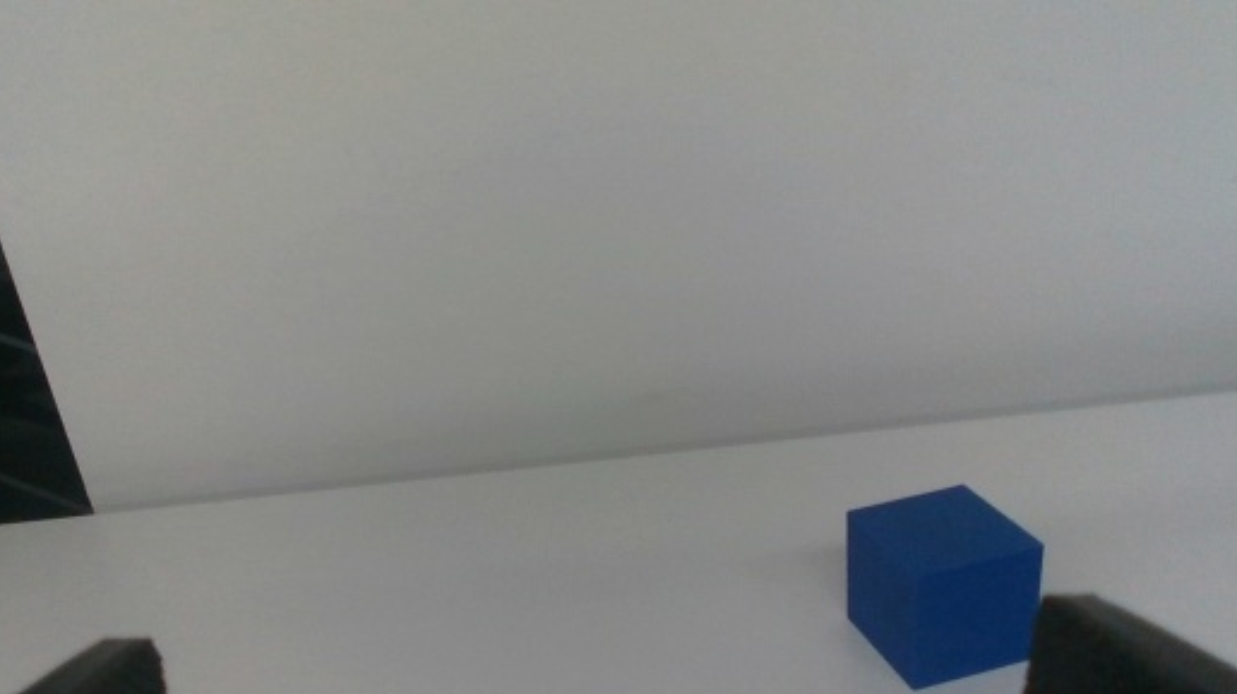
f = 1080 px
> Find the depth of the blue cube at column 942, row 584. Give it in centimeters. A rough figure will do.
39 centimeters
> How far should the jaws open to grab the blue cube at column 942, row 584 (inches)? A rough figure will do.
3 inches
